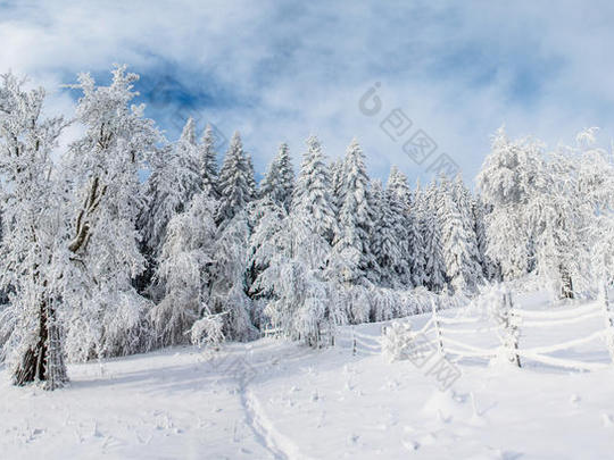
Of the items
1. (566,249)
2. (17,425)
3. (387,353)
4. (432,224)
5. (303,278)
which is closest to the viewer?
(17,425)

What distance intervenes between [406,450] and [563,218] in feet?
61.1

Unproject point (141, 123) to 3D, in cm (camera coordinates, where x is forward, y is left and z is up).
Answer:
(1322, 555, 358)

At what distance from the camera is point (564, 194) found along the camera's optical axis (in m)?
20.4

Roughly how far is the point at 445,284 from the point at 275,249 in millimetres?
23199

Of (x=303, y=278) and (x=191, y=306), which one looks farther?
(x=191, y=306)

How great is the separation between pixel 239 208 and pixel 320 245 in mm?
10420

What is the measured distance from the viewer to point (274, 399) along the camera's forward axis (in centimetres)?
1034

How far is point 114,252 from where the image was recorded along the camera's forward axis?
13.0 meters

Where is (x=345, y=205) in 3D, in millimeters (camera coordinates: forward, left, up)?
(31323, -2988, 1966)

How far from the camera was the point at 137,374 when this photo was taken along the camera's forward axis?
13.5 metres

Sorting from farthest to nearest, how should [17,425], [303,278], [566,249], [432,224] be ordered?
[432,224], [566,249], [303,278], [17,425]

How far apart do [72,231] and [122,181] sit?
2.24 metres

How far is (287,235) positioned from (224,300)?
18.0ft

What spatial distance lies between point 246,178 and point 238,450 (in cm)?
2445

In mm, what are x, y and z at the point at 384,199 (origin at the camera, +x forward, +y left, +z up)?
(36380, -7096, 2799)

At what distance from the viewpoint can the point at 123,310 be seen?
1582cm

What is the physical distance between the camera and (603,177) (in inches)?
755

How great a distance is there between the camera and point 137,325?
19.5 meters

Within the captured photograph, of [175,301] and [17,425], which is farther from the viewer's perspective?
[175,301]

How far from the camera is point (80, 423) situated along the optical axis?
829 cm

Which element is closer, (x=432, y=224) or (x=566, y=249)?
(x=566, y=249)

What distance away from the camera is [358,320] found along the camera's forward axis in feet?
83.3
